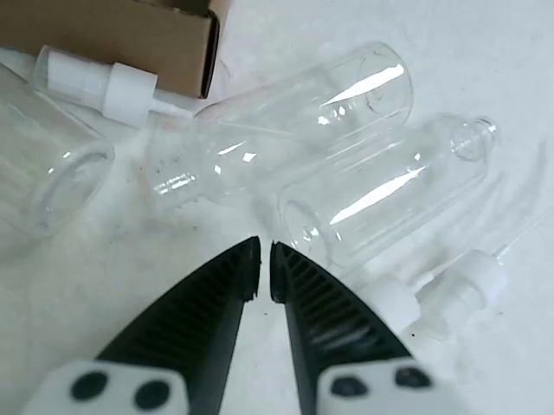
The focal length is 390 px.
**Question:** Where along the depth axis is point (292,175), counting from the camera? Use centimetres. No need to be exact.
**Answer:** About 19 cm

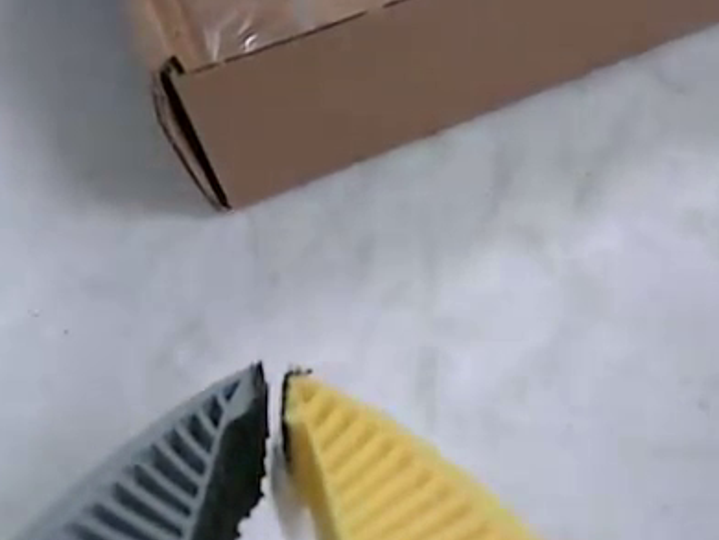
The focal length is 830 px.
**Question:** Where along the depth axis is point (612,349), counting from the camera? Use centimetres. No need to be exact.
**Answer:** About 17 cm

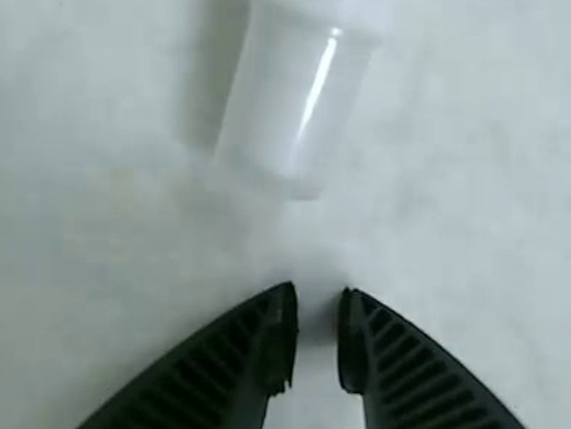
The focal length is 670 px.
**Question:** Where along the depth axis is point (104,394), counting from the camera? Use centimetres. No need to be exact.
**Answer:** About 13 cm

